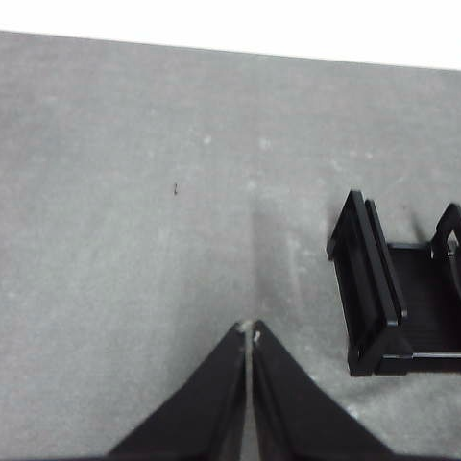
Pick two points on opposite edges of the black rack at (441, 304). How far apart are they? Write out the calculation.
Actual size ≈ 12.4 cm
Opposite edges: (438, 223), (438, 371)
Size in pixels = 371 - 223 = 148 px
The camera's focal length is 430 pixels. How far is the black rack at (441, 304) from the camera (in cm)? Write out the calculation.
Depth = focal length · actual size / size in pixels = 430 · 12.4 / 148 = 36.0 cm
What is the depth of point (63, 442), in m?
0.279
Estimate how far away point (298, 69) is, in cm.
60.9
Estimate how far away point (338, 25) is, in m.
0.600
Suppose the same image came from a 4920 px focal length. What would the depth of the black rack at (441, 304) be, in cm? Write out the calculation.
Depth = focal length · actual size / size in pixels = 4920 · 12.4 / 148 = 412.2 cm
